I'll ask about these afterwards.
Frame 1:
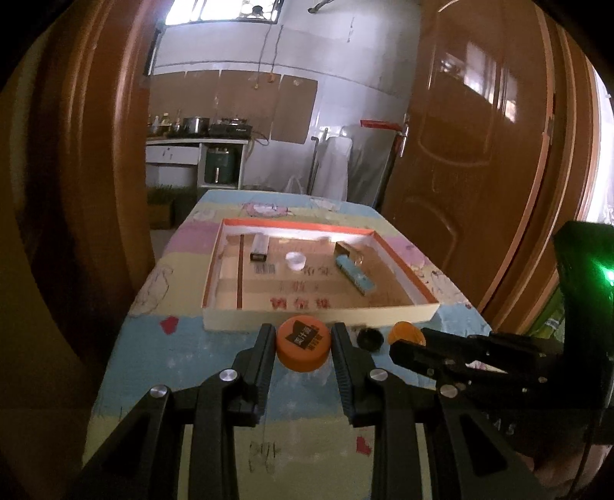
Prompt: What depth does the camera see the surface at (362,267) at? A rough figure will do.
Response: ~391 millimetres

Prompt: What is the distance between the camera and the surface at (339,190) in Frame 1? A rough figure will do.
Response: ~1554 millimetres

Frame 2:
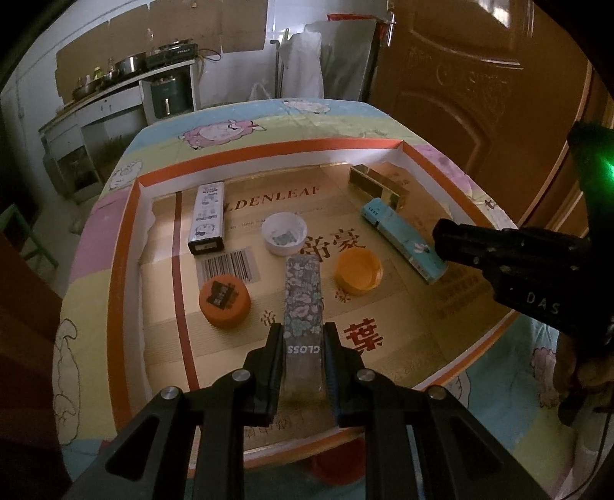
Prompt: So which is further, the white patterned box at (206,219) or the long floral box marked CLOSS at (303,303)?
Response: the white patterned box

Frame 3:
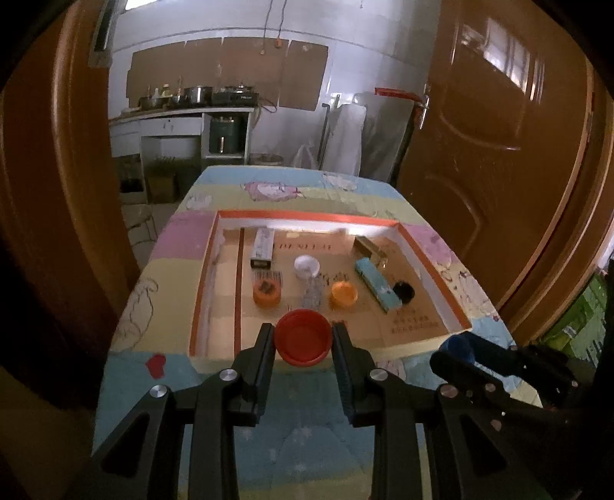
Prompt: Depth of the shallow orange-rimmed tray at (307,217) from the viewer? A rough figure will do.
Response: ~354 millimetres

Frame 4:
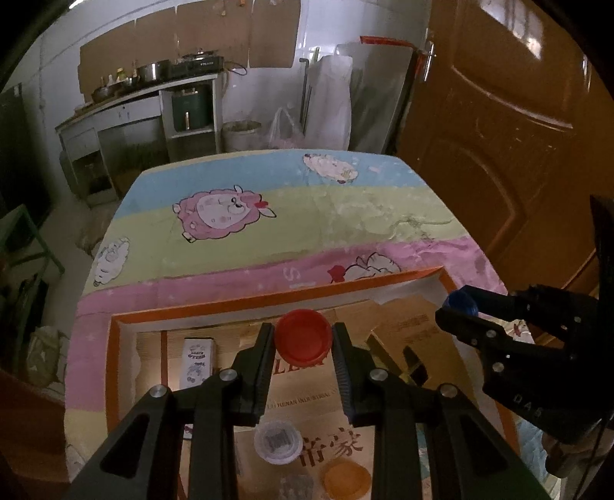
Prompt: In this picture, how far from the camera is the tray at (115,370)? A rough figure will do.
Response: ~123 millimetres

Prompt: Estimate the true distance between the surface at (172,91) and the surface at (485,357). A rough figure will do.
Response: ~1672 millimetres

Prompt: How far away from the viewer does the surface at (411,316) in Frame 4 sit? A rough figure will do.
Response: ~199 millimetres

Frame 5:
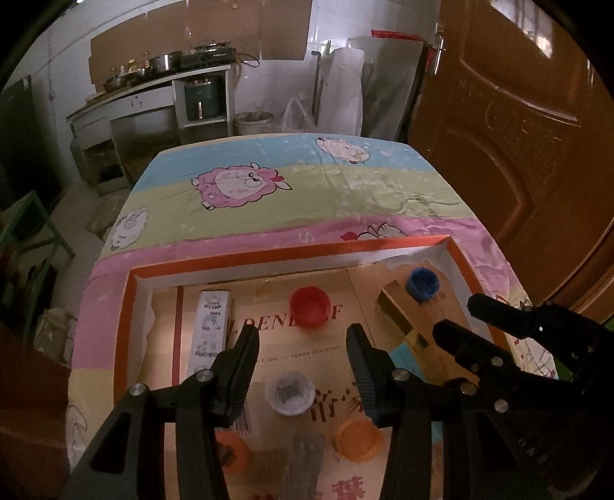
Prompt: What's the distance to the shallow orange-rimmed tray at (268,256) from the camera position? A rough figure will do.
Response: ~181 millimetres

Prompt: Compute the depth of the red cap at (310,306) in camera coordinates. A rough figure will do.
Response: ~176 millimetres

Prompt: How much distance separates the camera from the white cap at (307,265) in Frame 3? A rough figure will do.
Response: ~283 millimetres

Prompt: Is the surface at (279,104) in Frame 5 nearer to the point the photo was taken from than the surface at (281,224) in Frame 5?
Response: nope

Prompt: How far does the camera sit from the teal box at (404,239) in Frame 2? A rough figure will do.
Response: ~166 millimetres

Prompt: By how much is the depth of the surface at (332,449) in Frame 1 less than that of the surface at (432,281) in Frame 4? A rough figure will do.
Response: 62 millimetres

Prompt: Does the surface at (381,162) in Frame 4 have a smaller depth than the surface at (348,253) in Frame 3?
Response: nope

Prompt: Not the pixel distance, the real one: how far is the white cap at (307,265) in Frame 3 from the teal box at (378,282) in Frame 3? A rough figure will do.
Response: ~92 millimetres

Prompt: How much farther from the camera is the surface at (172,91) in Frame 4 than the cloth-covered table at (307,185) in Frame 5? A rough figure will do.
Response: 658 millimetres

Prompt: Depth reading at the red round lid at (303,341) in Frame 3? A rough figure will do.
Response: ~118 millimetres

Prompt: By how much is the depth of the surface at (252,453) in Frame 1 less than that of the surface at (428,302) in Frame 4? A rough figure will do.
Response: 74 millimetres

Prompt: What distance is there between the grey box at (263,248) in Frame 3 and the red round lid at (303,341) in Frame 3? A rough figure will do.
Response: ~195 millimetres

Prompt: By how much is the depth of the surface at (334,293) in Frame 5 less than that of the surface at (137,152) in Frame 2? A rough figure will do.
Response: 78 millimetres

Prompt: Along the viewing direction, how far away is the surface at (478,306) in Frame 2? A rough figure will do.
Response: ~152 millimetres

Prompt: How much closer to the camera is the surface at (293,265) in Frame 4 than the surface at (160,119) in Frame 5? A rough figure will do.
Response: 984 millimetres

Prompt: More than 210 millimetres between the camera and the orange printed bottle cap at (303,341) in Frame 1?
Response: nope

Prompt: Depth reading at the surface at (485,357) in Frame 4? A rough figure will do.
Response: ~99 millimetres

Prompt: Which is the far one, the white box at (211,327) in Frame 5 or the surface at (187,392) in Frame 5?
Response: the white box at (211,327) in Frame 5

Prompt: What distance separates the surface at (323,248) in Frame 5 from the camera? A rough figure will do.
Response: ~187 millimetres

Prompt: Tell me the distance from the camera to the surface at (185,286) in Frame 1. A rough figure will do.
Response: ~274 millimetres

